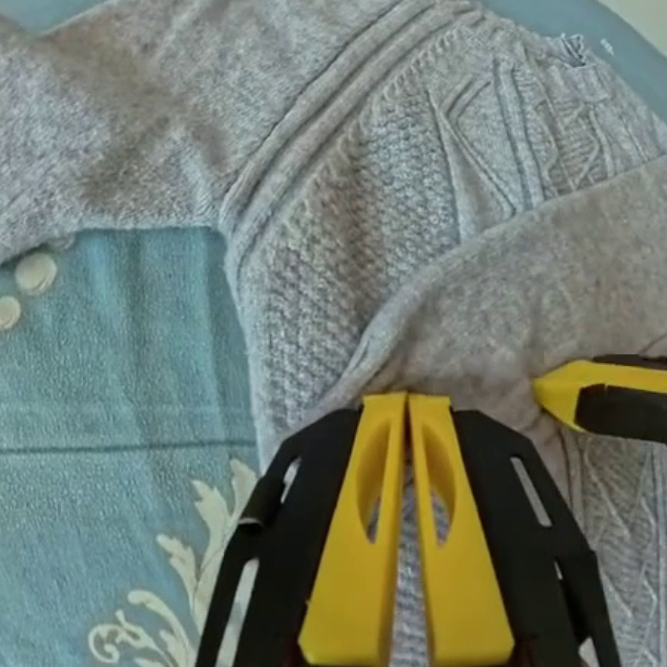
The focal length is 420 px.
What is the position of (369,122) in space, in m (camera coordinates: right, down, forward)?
(0.015, -0.113, 0.211)

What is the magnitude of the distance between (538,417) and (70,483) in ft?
0.72

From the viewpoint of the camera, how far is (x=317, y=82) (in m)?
0.20

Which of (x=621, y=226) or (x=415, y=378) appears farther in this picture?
(x=621, y=226)

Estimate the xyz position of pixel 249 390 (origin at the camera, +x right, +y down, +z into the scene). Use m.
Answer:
(-0.035, 0.023, 0.170)

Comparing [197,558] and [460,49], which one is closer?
[197,558]

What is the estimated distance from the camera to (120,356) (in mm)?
159

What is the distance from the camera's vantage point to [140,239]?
0.17 m

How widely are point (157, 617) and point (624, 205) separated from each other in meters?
0.39

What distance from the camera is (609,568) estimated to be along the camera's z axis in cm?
19.5

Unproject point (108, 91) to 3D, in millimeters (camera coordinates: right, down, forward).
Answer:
(-112, -120, 175)

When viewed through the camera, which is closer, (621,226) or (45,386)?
(45,386)

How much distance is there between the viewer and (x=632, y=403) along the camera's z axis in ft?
0.48

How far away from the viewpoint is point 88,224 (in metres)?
0.16

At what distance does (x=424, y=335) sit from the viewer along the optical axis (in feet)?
0.60

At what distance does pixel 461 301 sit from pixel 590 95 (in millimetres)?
270

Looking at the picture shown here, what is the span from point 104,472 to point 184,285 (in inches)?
3.20

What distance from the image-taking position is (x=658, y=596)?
202mm

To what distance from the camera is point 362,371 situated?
0.17 metres

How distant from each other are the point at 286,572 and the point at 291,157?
16.7 cm
